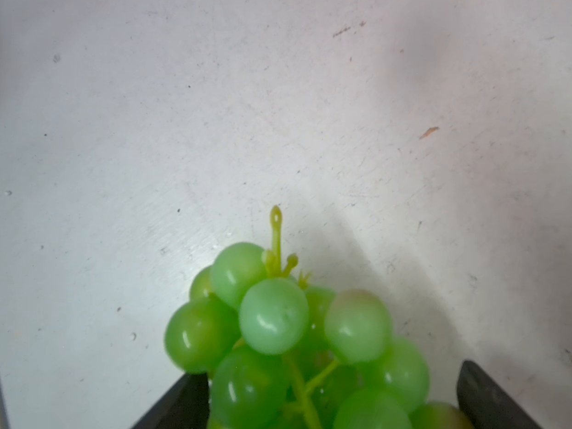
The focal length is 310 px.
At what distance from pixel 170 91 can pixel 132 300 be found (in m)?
0.099

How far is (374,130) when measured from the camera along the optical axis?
0.137 metres

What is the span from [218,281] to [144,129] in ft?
0.369

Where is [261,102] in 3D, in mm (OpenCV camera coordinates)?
(-11, -53, 155)

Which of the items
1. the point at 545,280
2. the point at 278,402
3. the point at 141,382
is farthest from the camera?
the point at 141,382

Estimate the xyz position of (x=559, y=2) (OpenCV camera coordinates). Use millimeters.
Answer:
(130, -94, 126)

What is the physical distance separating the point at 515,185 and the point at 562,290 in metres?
0.041

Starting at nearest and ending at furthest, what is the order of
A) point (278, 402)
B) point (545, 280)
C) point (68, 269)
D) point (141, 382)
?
point (278, 402)
point (545, 280)
point (141, 382)
point (68, 269)

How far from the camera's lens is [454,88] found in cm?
13.1

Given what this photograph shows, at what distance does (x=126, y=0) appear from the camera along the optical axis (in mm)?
196

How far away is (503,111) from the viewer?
0.123 meters

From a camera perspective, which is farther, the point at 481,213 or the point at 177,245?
the point at 177,245

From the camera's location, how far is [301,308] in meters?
0.075

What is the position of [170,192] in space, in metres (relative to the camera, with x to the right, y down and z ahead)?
(-0.054, -0.010, 0.157)

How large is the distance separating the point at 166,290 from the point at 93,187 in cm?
6.6

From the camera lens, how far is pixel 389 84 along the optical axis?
14.0cm

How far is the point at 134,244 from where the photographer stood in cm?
15.5

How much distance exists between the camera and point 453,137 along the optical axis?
12.6 cm

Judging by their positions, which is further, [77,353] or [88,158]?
[88,158]

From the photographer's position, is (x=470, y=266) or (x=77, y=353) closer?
(x=470, y=266)

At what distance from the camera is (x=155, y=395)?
0.136m

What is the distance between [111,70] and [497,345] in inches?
8.87

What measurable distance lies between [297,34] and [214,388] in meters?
0.153
